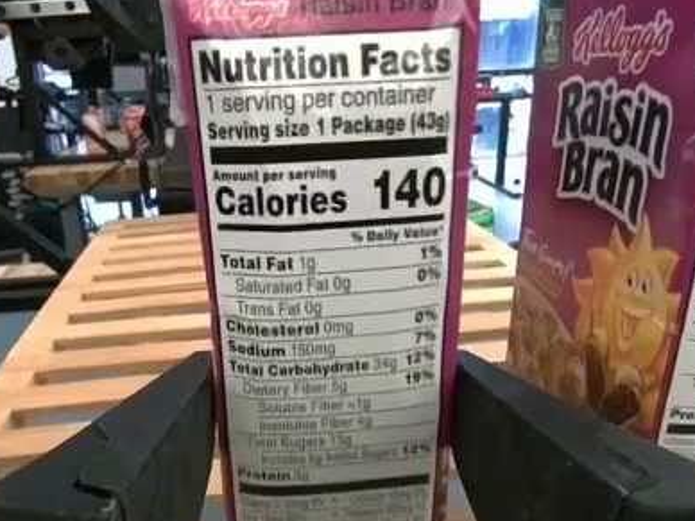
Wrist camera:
Query: The pink box located at (319,287) sideways from the fingers: how far? Reply in plain English.
Result: Maybe 0.2 inches to the left.
Query: Where is the pink box located at (319,287) vertically relative to where my hand is pointing, in the wrist camera image? Reply in plain English.
Result: Approximately 1.0 inches up.
